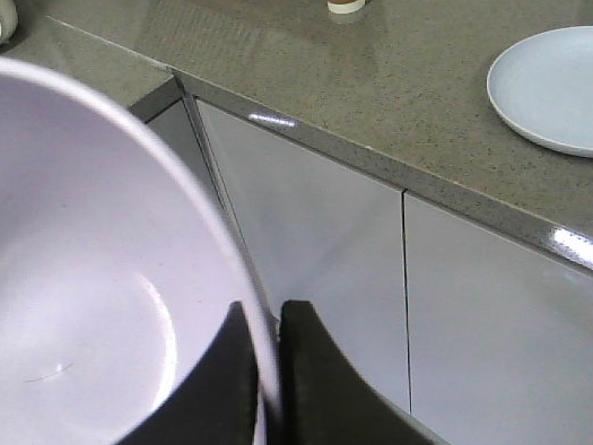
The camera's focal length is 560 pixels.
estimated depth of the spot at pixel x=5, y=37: 96.2 cm.
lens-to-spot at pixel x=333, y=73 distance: 75.2 cm.
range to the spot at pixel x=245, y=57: 82.0 cm.
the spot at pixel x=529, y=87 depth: 65.0 cm.
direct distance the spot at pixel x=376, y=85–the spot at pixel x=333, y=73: 6.7 cm.
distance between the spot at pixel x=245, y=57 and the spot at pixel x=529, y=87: 39.2 cm.
